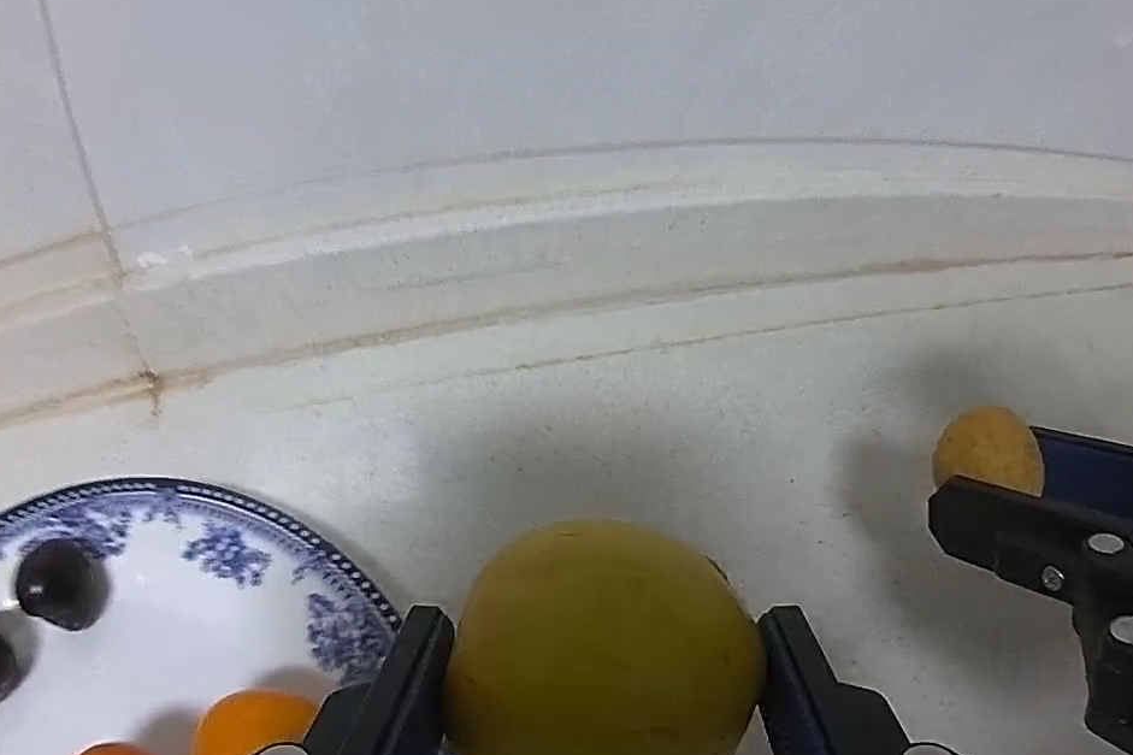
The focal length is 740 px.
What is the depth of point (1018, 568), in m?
0.13
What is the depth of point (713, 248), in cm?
29.1
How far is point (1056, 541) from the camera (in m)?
0.12
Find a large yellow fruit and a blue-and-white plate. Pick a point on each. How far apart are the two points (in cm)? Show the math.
Large yellow fruit: at (608, 661), depth ≈ 9.2 cm
Blue-and-white plate: at (226, 596), depth ≈ 18.6 cm
Offset in the image plane ≈ 10.8 cm
Depth offset = 18.6 - 9.2 = 9.4 cm
Total distance = √(offset in the image plane² + depth offset²) = √(10.8² + 9.4²) = 14.3 cm
